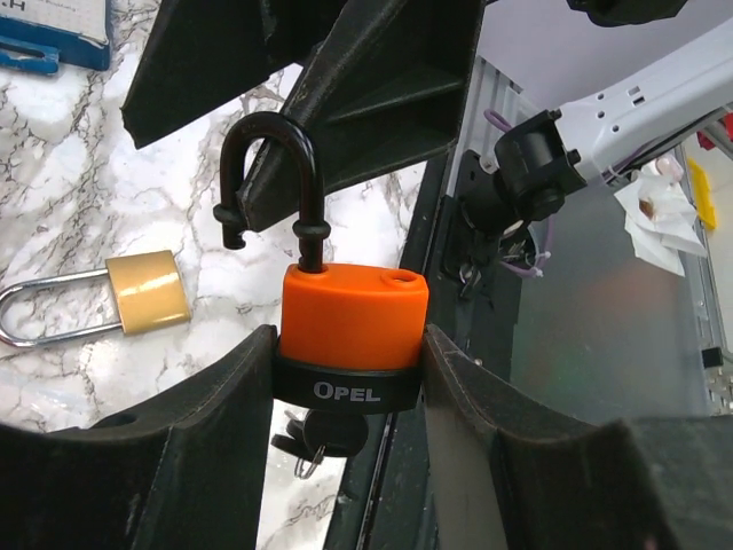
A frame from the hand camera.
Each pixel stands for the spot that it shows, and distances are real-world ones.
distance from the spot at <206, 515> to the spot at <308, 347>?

5.7cm

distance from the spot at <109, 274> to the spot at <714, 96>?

47.8cm

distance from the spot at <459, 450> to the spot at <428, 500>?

34.3cm

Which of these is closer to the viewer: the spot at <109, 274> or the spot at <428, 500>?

the spot at <109, 274>

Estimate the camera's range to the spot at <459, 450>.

7.9cm

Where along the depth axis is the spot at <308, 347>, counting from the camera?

12.9cm

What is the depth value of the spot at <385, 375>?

12.9cm

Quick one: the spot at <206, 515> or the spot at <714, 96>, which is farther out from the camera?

the spot at <714, 96>

